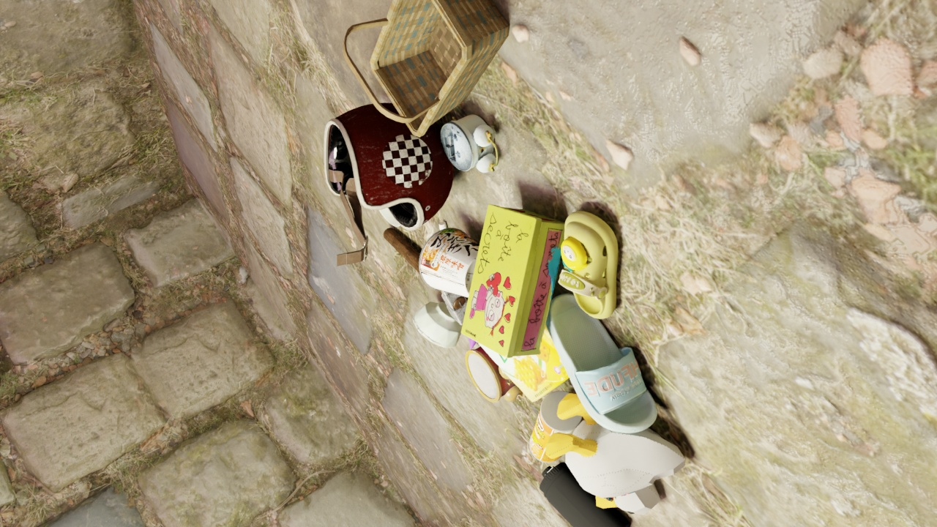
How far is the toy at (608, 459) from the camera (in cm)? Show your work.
Edges: (542, 399), (684, 465)
Physical size across the line of sight ≈ 26.1 cm
Size in pixels = √((684 − 542)² + (465 − 399)²) = 157 px
Focal length ≈ 670 px
Depth = focal length × physical size ÷ size in pixels = 670 × 26.1 ÷ 157 = 111.4 cm
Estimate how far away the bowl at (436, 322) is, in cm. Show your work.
Edges: (422, 306), (453, 346)
Physical size across the line of sight ≈ 11.3 cm
Size in pixels = √((453 − 422)² + (346 − 306)²) = 51 px
Depth = focal length × physical size ÷ size in pixels = 670 × 11.3 ÷ 51 = 148.5 cm
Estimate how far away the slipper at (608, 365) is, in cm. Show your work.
Edges: (568, 293), (632, 433)
Physical size across the line of sight ≈ 24.1 cm
Size in pixels = √((632 − 568)² + (433 − 293)²) = 154 px
Depth = focal length × physical size ÷ size in pixels = 670 × 24.1 ÷ 154 = 104.9 cm
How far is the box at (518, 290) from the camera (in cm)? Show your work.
Edges: (529, 212), (498, 353)
Physical size across the line of sight ≈ 22.7 cm
Size in pixels = √((529 − 498)² + (353 − 212)²) = 144 px
Depth = focal length × physical size ÷ size in pixels = 670 × 22.7 ÷ 144 = 105.6 cm
